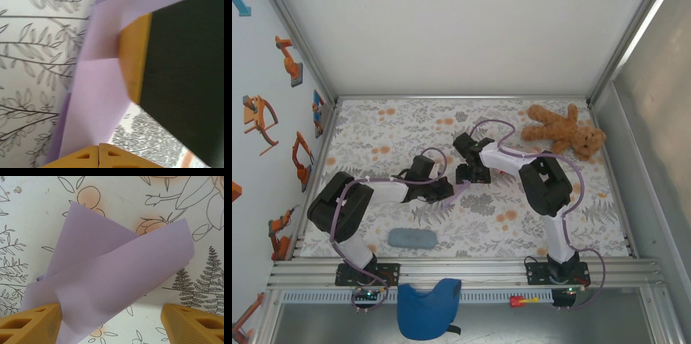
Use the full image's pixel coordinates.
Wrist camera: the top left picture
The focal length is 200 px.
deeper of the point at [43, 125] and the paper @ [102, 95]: paper @ [102, 95]
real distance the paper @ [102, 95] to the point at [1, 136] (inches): 2.2
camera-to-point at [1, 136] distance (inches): 2.9
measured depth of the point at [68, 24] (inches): 3.5
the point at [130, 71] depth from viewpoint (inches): 3.3
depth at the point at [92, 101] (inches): 4.3
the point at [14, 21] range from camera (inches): 2.8
